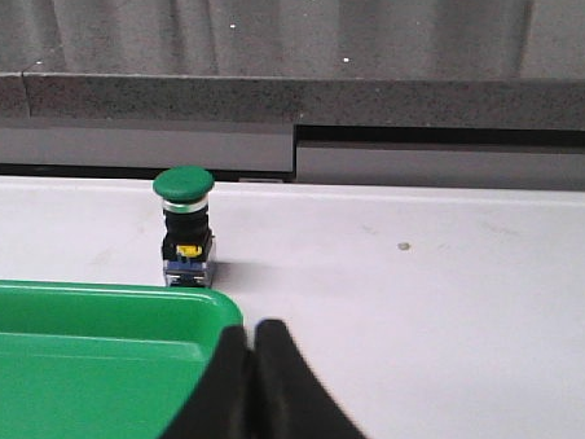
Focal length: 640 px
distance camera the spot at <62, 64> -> 20.7in or so.
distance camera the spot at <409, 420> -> 13.1in or so.
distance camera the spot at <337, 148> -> 21.3in or so.
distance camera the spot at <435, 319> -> 15.8in or so.
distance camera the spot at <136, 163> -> 22.2in or so.
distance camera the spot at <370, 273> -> 17.4in or so.
